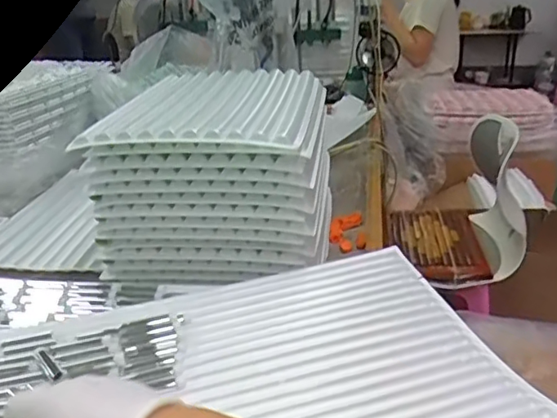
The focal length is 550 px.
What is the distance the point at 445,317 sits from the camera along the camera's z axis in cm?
58.8

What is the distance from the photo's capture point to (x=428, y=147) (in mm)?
2035

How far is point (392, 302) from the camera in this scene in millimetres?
621

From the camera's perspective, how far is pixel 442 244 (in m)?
1.407

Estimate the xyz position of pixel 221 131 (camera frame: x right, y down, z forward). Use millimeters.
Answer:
(-73, -100, 699)

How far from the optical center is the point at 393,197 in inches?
78.89

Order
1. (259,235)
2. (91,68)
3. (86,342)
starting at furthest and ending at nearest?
(91,68) → (259,235) → (86,342)

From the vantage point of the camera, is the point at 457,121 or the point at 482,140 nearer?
the point at 482,140

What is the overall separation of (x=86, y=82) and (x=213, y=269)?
2.918ft

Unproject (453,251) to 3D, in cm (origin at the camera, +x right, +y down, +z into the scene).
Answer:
(43.9, 10.7, 137.0)

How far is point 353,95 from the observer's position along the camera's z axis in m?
1.871

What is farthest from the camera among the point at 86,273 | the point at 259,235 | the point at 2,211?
the point at 2,211

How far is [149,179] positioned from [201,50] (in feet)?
4.089

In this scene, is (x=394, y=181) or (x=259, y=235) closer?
(x=259, y=235)

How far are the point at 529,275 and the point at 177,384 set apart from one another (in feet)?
5.109

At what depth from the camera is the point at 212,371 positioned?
0.546 meters

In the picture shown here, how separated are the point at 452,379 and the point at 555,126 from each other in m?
1.791

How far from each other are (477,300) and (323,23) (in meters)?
1.104

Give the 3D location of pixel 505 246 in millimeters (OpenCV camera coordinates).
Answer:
(539, 88, 1300)

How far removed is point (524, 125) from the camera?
2.050 m

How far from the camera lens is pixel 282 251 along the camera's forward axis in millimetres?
754

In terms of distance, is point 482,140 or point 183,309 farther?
point 482,140

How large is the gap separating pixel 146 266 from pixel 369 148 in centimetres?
79.9
